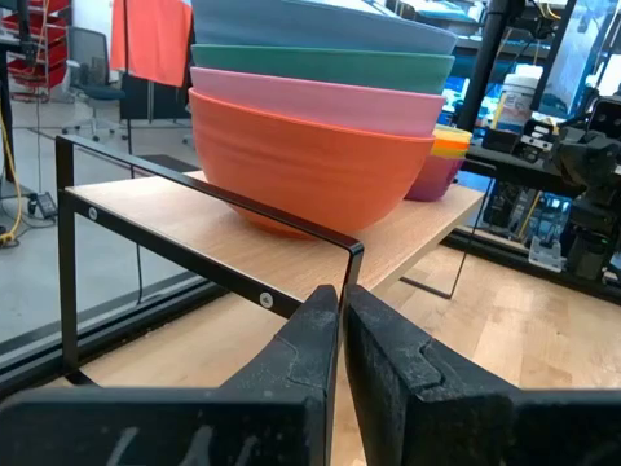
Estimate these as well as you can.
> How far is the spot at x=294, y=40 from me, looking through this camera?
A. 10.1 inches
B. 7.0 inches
B
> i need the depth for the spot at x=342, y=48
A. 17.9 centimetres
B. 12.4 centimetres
A
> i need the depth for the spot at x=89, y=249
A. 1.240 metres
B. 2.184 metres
B
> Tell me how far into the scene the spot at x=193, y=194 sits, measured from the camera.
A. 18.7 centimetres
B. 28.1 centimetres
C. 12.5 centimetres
B
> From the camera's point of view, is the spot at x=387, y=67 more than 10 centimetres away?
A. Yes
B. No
A
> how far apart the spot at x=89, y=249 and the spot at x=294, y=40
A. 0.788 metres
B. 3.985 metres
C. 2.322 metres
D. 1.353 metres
C
